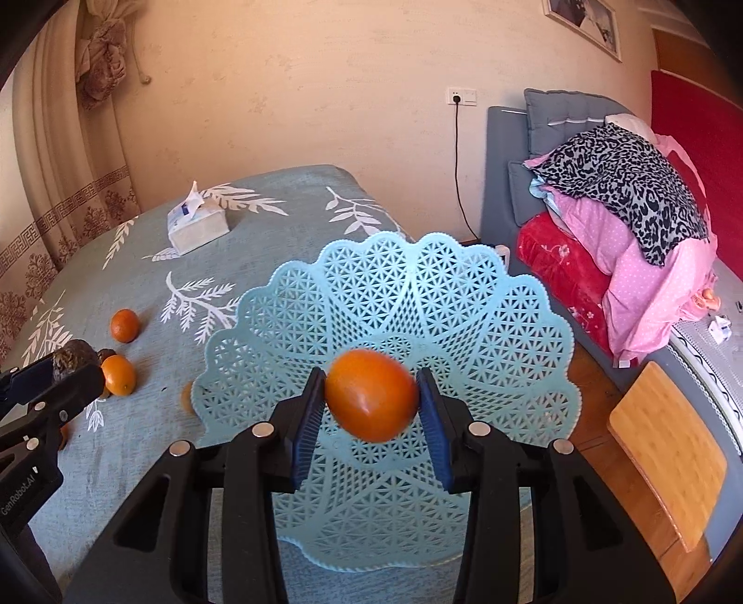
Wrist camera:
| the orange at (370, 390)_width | 38 millimetres |
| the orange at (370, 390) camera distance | 101 millimetres |
